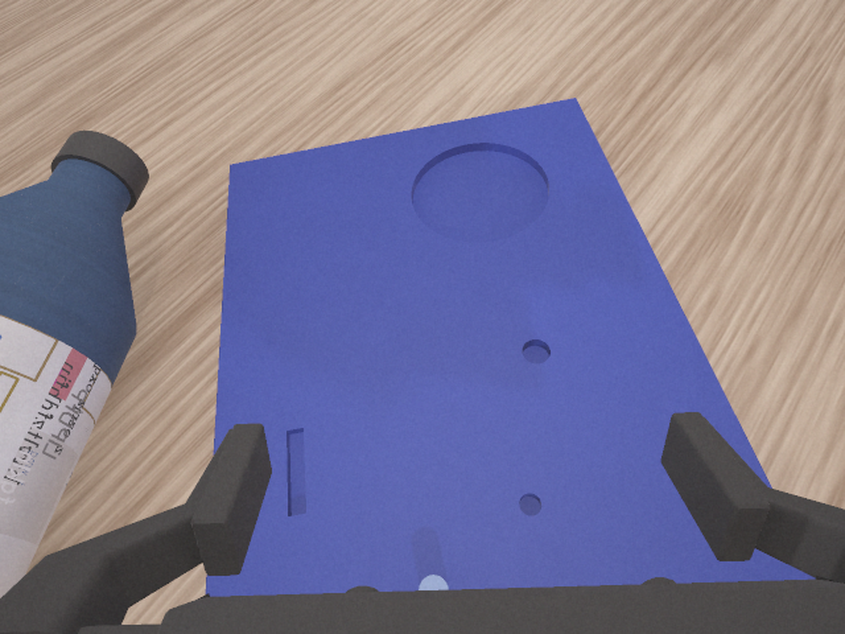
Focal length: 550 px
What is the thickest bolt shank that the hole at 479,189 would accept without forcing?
5 centimetres
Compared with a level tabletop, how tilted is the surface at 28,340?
61°
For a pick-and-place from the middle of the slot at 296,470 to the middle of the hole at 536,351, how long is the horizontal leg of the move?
8 centimetres
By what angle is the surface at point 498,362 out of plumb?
90°
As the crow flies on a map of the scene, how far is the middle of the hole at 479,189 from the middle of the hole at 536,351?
8 centimetres
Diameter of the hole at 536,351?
1 centimetre
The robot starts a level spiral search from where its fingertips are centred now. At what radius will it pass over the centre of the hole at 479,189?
12 centimetres
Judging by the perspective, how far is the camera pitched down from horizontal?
57°
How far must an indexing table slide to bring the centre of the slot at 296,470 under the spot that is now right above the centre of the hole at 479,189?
13 centimetres
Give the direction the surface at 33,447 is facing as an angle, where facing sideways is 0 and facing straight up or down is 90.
8°
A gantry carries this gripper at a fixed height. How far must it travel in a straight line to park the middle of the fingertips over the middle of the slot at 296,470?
5 centimetres
